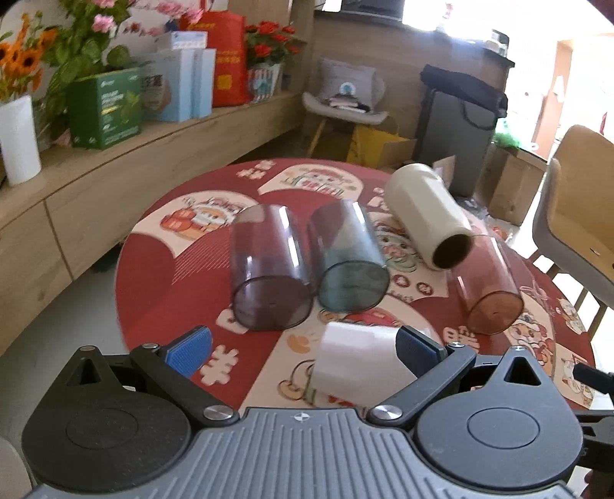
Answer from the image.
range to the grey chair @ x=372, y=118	1321 millimetres
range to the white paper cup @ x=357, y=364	163 millimetres
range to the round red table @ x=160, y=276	259 millimetres
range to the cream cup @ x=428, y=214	309 millimetres
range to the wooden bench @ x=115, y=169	564 millimetres
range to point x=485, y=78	1281 millimetres
